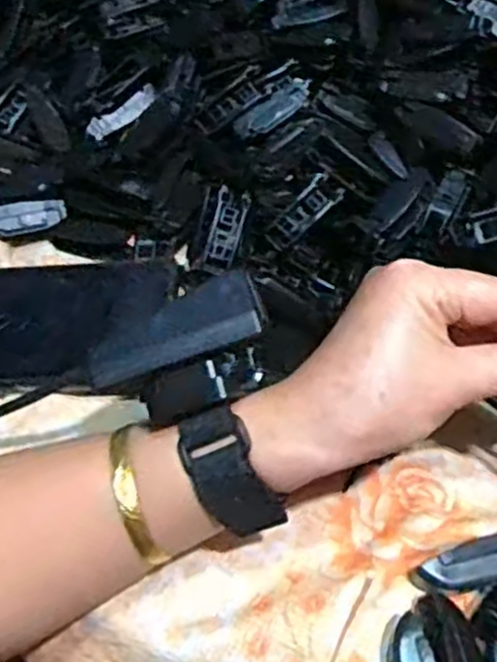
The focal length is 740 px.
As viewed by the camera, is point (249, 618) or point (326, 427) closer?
point (326, 427)

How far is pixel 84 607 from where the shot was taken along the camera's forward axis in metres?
0.319

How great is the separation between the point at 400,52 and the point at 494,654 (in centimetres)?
29.6

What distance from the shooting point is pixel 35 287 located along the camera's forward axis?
0.420 meters

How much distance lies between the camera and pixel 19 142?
0.454m

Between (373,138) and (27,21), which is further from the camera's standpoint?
(27,21)

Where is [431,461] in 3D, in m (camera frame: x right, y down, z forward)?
(0.089, 0.061, 0.367)

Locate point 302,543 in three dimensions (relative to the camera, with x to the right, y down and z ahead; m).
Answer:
(0.025, 0.094, 0.352)

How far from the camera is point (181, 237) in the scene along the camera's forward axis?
0.416 metres

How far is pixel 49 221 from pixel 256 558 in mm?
224

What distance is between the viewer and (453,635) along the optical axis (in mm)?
313

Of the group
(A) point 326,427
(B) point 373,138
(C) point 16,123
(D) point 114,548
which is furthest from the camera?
(C) point 16,123

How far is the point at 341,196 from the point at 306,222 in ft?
0.078

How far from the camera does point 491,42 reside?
1.243 feet

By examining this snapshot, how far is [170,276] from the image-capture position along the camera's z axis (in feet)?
1.353

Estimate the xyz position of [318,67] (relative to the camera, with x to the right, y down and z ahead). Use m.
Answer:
(0.041, -0.157, 0.417)

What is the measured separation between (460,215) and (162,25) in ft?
0.759

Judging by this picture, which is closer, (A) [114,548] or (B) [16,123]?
(A) [114,548]

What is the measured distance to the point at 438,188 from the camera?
0.389 metres

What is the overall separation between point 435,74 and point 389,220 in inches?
3.45

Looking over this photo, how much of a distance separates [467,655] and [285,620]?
0.073 meters

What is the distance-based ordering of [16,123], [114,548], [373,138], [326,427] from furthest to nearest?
[16,123]
[373,138]
[114,548]
[326,427]

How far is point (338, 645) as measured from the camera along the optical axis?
32.2 centimetres
